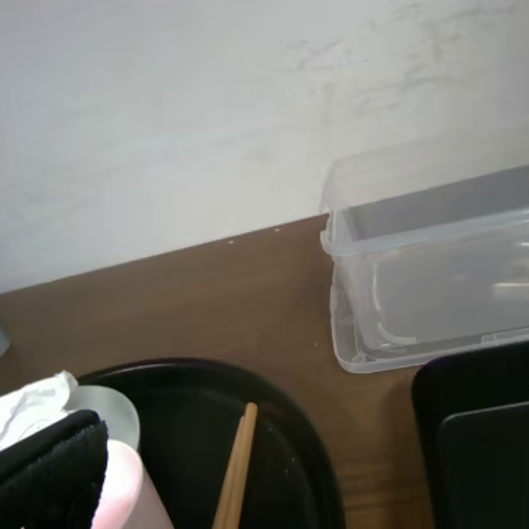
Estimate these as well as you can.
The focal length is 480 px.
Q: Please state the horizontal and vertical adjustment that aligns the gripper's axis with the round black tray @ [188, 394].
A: Move the gripper 11.2 centimetres left and 17.9 centimetres down.
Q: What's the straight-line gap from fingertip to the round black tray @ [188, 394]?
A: Around 30.9 centimetres, I'd say.
